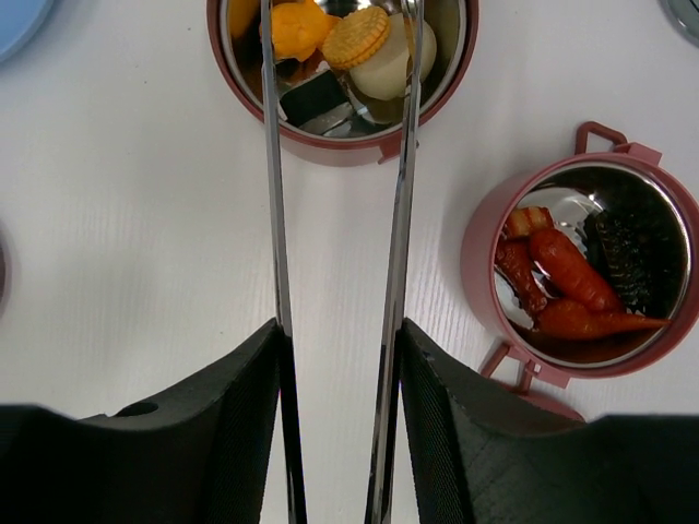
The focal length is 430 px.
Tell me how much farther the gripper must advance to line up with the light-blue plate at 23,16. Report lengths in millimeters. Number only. 249
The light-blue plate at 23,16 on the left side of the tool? Yes
